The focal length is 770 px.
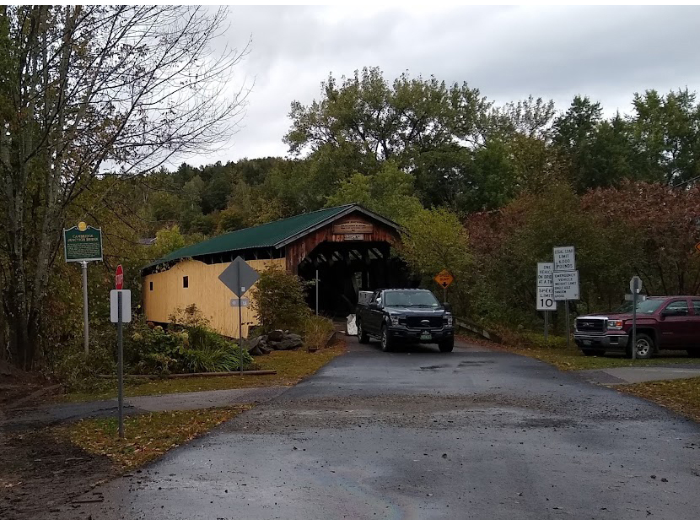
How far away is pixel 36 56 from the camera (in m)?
15.8

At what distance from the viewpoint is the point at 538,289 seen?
23.8 meters

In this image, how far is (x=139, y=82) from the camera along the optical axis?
1537 cm

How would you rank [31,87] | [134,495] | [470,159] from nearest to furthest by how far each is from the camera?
[134,495] → [31,87] → [470,159]

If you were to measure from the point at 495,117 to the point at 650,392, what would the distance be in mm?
52986

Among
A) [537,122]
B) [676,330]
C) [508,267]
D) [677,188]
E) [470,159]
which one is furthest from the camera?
[537,122]

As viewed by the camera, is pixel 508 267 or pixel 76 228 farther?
pixel 508 267

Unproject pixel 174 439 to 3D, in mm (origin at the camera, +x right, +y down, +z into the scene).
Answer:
(-2166, 2176, 9516)

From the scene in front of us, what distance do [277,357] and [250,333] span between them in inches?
225

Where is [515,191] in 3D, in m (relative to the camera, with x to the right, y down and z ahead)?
(11.29, -4.86, 52.66)

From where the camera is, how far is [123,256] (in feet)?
68.8

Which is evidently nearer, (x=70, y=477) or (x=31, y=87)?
(x=70, y=477)

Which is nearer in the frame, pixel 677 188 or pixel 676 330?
pixel 676 330

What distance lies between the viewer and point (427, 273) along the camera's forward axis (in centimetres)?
3102

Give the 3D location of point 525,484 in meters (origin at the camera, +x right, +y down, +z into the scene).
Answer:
(1.59, 2.02, 7.02)

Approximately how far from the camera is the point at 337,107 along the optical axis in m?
58.0

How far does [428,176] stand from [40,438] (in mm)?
47659

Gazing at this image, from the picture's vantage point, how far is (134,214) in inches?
722

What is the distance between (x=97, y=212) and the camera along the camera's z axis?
18609mm

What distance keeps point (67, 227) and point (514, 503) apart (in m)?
14.4

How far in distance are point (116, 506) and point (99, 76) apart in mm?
11173

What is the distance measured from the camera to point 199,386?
15367 millimetres

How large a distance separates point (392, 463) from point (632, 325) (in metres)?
14.4
